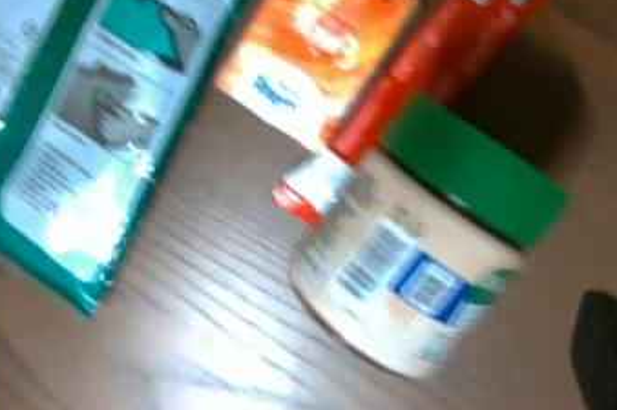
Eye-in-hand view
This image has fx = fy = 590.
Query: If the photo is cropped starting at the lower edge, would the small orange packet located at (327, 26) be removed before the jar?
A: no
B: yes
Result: A
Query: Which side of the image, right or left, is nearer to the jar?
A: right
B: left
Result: A
